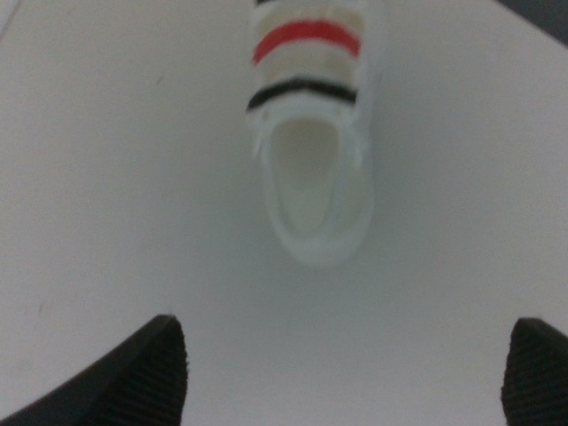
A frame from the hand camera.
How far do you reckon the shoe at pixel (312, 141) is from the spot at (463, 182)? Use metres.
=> Around 0.068 metres.
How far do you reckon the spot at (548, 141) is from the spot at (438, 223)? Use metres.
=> Around 0.056 metres.
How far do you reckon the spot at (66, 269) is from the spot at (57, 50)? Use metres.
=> Around 0.110 metres.
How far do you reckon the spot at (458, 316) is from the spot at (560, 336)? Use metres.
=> Around 0.130 metres.
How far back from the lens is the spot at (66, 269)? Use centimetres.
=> Around 27.5 centimetres.
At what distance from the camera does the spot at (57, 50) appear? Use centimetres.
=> Around 27.5 centimetres.
